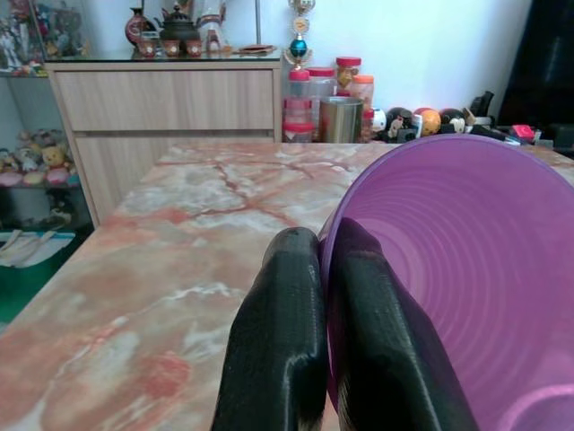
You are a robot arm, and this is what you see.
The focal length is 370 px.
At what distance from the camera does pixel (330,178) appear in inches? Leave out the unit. 25.9
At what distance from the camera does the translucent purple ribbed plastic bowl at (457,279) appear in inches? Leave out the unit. 5.4
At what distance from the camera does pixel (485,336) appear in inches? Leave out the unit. 4.9
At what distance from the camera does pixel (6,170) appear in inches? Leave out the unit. 52.6
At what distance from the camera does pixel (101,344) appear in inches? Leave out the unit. 12.2
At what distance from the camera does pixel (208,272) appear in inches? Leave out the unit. 15.8
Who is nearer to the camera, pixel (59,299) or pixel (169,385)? pixel (169,385)
